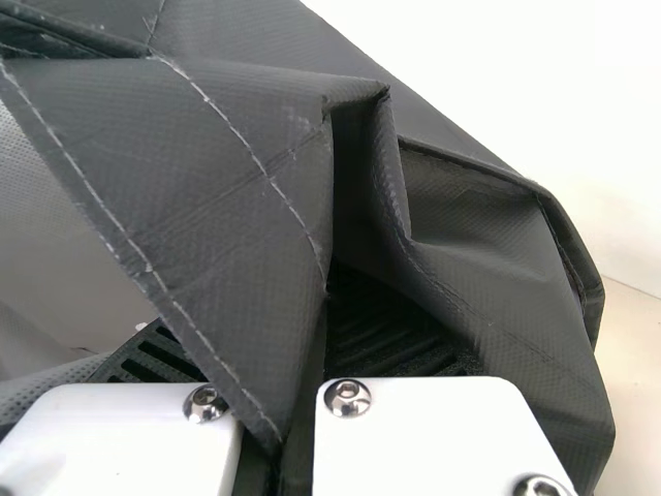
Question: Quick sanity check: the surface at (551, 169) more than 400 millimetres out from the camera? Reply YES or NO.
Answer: NO

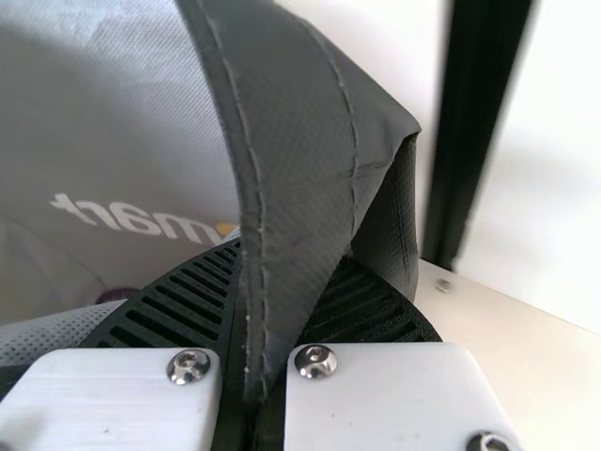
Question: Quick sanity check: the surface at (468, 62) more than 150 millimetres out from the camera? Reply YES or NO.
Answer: YES

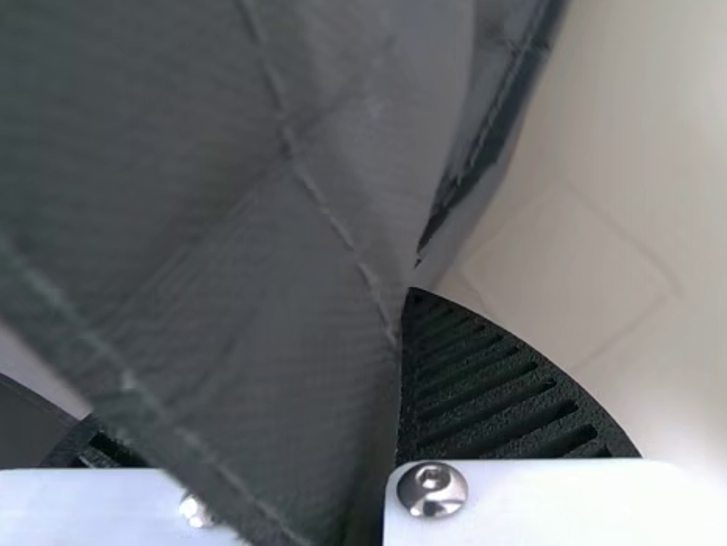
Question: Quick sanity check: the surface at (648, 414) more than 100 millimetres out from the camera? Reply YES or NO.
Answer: YES

